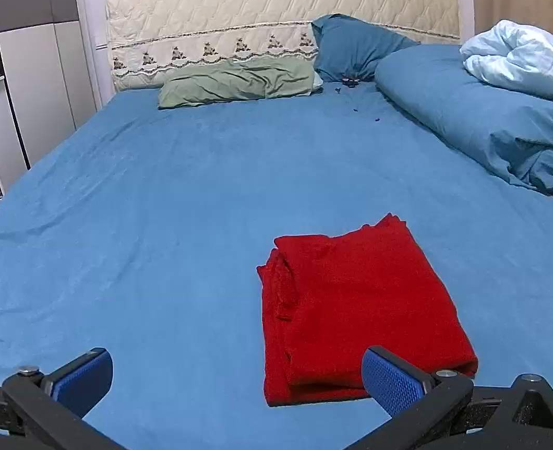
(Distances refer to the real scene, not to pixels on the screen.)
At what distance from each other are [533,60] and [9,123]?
146.6 centimetres

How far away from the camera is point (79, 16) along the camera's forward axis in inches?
66.36

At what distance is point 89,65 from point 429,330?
6.987 ft

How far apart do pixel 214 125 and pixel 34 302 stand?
0.835 metres

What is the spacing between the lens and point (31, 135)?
121.9 cm

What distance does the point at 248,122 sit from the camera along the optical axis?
3.638ft

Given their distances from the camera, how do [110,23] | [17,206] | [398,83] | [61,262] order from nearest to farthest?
[61,262] < [17,206] < [398,83] < [110,23]

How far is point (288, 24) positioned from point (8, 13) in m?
1.219

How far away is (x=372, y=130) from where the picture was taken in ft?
3.336

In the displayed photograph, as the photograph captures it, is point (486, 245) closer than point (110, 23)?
Yes

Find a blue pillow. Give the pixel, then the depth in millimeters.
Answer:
(351,44), 1581 millimeters

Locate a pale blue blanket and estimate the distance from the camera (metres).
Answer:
(538, 62), 0.657 metres

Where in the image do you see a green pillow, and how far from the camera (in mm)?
(241, 83), 1412 mm

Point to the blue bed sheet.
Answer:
(147,224)

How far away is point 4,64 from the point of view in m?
1.029

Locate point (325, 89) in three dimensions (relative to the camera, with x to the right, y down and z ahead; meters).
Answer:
(0.207, -0.555, 1.514)

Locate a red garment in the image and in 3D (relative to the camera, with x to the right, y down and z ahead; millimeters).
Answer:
(361, 312), at (75, 75, 329)

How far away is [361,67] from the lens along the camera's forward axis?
1.580 meters

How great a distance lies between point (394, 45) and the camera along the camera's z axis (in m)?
1.583

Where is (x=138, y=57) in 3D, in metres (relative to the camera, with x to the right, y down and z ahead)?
(-0.651, -0.837, 1.702)

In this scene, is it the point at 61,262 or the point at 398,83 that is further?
the point at 398,83

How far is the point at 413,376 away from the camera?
10.0 cm

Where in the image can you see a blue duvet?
(517, 125)
